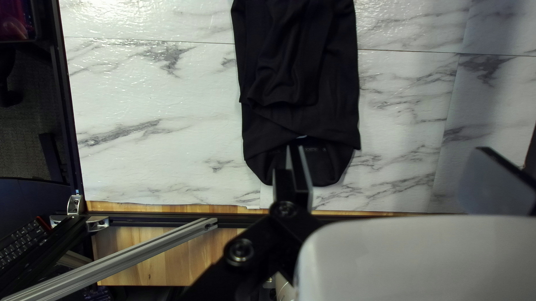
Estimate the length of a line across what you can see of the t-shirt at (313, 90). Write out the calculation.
Actual size ≈ 18.7 cm
Edges: (240, 94), (359, 89)
Apparent size = √((359 − 240)² + (94 − 89)²) = 119 px
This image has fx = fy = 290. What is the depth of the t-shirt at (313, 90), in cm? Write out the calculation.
Distance from the camera = focal length × actual size ÷ apparent size = 290 × 18.7 ÷ 119 = 45.6 cm
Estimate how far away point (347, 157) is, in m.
0.48
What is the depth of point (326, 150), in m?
0.49
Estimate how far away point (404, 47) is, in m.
0.46
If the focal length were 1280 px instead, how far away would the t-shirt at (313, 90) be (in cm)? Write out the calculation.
Distance from the camera = focal length × actual size ÷ apparent size = 1280 × 18.7 ÷ 119 = 201.1 cm
